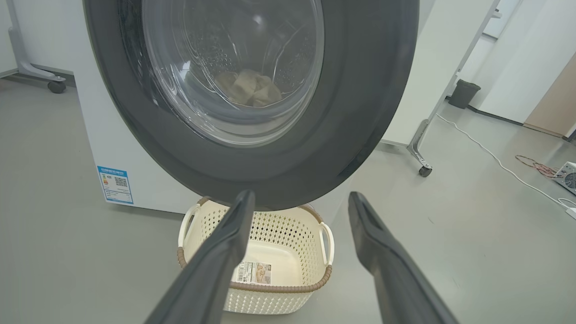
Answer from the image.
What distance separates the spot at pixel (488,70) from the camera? 296.5 cm
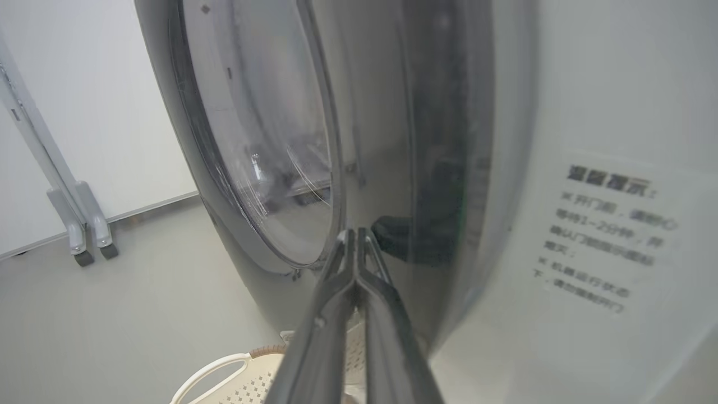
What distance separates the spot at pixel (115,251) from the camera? 80.0 cm
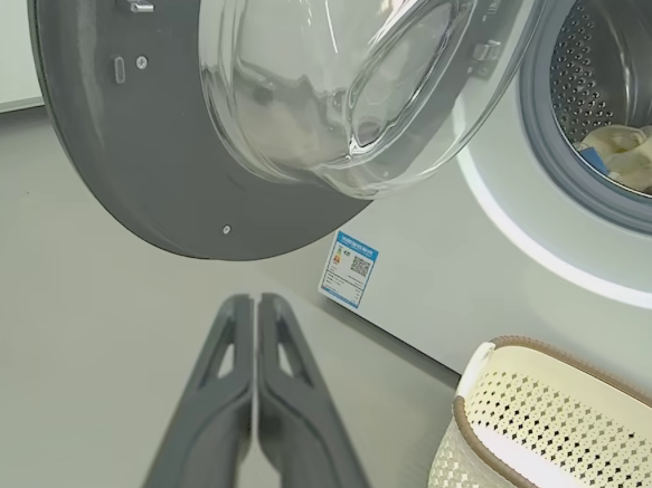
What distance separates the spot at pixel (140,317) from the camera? 70.8 cm
